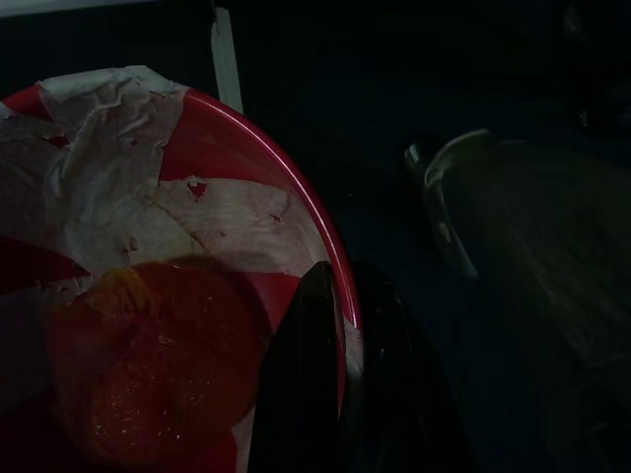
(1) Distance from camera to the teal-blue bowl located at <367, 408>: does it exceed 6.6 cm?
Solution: not in this picture
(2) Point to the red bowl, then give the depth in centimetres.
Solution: <227, 149>, 11 cm
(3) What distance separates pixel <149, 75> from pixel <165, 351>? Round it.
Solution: 8 cm
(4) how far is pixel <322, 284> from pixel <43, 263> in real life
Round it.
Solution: 11 cm
